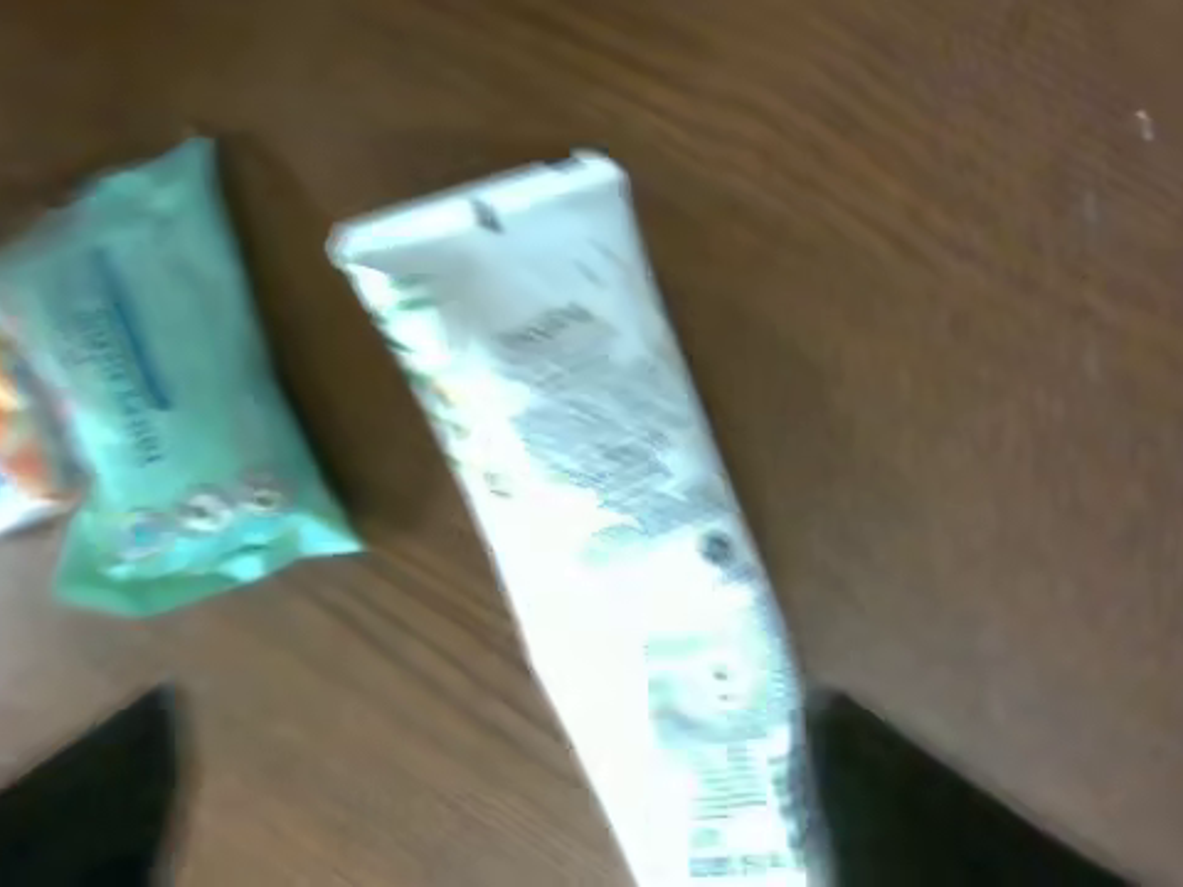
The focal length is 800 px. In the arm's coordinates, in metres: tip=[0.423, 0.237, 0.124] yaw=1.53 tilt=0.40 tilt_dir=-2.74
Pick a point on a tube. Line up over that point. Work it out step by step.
Tube: pixel (627, 533)
Where the gripper would land: (567, 534)
Error right in the picture ≈ 0.017 m
Error up in the picture ≈ 0.006 m
Picture right, in the arm's axes = (cos(yaw), sin(yaw)) = (cos(1.53), sin(1.53)) = (0.041, 0.999)
Picture up, in the arm's axes = (-sin(yaw), cos(yaw)) = (-0.999, 0.041)
Move = error right * picture right + error up * picture up = 0.017 * (0.041, 0.999) + 0.006 * (-0.999, 0.041) = (-0.005, 0.017) m
Target = tip + move = (0.423, 0.237) + (-0.005, 0.017) = (0.418, 0.254) m
Length of the move = sqrt((-0.005)^2 + 0.017^2) = 0.018 m
Lined up already (within 0.02 m)? 0.018 < 0.02, so yes
